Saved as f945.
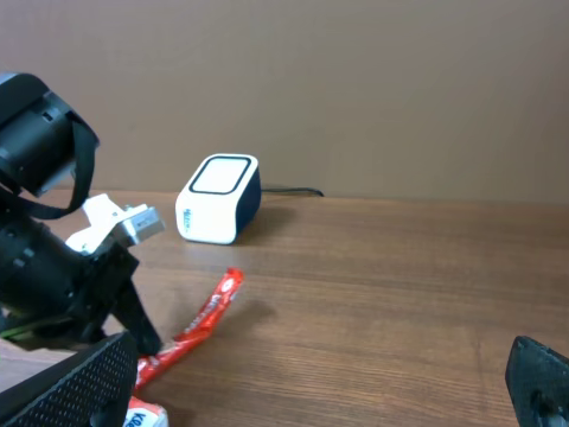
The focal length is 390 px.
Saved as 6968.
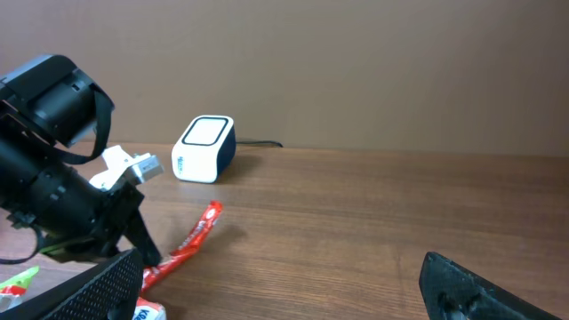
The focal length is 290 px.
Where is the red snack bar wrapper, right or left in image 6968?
left

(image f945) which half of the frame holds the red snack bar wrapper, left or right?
left

